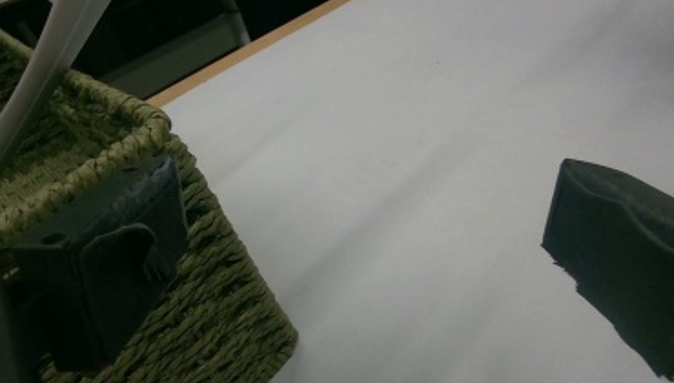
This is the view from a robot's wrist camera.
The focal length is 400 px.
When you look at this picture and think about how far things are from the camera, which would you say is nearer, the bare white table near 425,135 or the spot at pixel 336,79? bare white table near 425,135
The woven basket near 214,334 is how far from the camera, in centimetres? 14.0
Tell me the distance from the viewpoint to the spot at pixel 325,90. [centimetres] 37.5
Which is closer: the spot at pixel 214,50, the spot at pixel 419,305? spot at pixel 419,305
